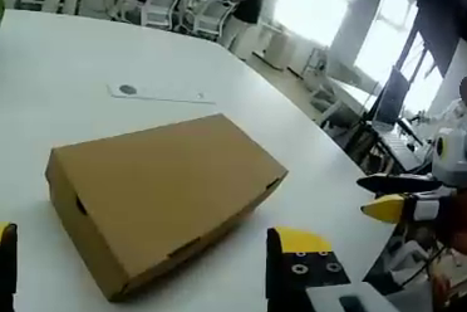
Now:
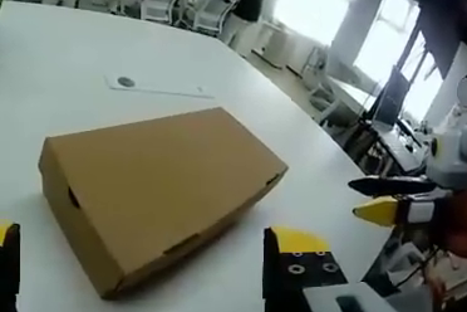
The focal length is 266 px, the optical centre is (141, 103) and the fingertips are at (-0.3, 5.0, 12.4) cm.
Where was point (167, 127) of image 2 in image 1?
[169, 135]
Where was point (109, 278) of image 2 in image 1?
[115, 282]
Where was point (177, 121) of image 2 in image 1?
[179, 128]
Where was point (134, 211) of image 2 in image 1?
[139, 217]
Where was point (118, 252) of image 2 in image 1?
[124, 256]
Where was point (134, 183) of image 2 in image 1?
[139, 190]
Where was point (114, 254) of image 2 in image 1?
[120, 259]
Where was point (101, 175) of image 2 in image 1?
[106, 183]
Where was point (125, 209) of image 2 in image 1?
[131, 215]
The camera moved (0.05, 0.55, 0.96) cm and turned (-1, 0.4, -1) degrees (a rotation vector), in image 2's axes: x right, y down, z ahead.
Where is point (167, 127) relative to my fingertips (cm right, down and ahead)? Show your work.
Match in image 1: (169, 135)
Lens distortion: small
With the camera's turn undone = (169, 135) rotated by (1, -0.4, 1) degrees = (167, 131)
Parallax in y = 131 − 127 = 4 px, too small to triangulate
Depth ≈ 33.7 cm
Right of the camera = (x − centre x) × depth / focal length = (167 − 141) × 33.7 / 266 = 3.3 cm
Down from the camera = (y − centre y) × depth / focal length = (127 − 103) × 33.7 / 266 = 3.0 cm
Offset = (right, down, depth) − fingertips = (3.3, 3.0, 33.7) − (-0.3, 5.0, 12.4) = (3.6, -2.0, 21.3) cm
Between the fingers? no
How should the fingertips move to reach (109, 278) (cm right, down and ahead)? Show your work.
Match in image 1: (115, 282)
Lens distortion: too large to triangulate
Depth ≈ 18.5 cm
Right of the camera ≈ -2.7 cm
Down from the camera ≈ 14.5 cm
Offset = (right, down, depth) − fingertips = (-2.7, 14.5, 18.5) − (-0.3, 5.0, 12.4) = (-2.4, 9.5, 6.1) cm
Between the fingers? no
